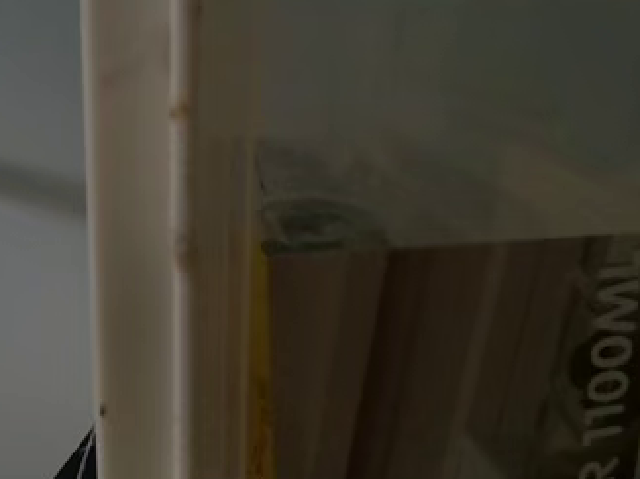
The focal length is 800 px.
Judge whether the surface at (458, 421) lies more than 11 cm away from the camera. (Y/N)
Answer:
N
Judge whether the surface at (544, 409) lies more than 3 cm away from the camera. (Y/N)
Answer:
Y
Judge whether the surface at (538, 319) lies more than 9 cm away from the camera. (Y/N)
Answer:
N
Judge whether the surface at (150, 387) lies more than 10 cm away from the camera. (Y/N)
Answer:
N
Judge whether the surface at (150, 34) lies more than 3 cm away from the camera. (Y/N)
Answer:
Y
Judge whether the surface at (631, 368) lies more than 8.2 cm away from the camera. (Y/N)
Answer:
N
